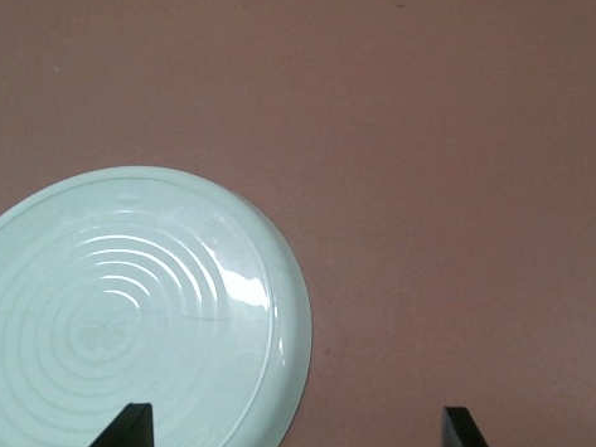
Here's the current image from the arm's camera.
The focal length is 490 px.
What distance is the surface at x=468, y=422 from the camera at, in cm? 13.2cm
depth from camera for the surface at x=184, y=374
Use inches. 8.3in
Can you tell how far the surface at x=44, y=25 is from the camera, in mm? 331mm
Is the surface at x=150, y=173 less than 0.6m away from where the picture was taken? yes
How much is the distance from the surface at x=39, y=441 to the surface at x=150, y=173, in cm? 12.8cm
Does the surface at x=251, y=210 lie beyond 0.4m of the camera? no
